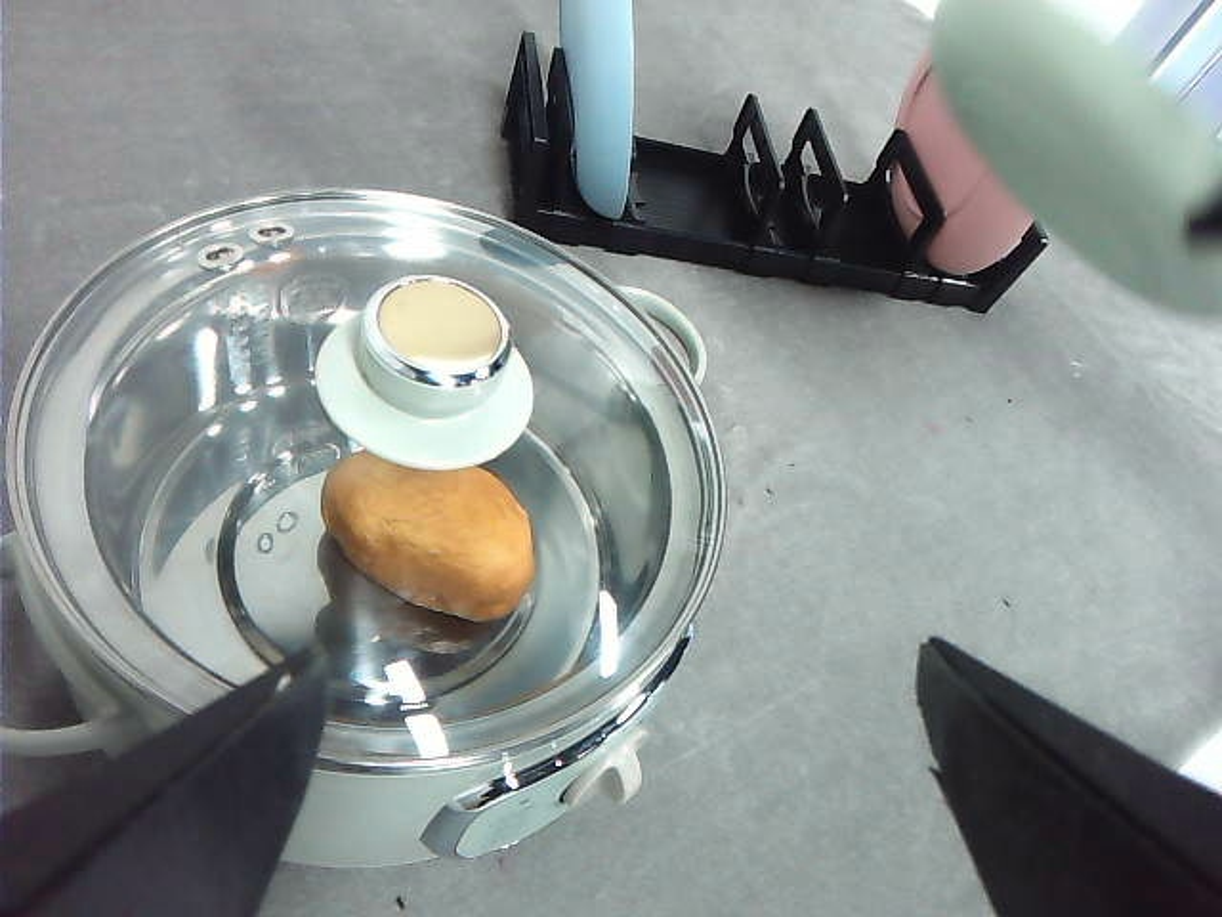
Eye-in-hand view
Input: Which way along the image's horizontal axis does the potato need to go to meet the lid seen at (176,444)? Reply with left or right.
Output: left
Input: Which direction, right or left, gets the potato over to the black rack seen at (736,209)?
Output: right
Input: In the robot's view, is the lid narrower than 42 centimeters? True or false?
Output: true
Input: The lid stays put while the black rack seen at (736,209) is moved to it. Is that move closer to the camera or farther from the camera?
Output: closer
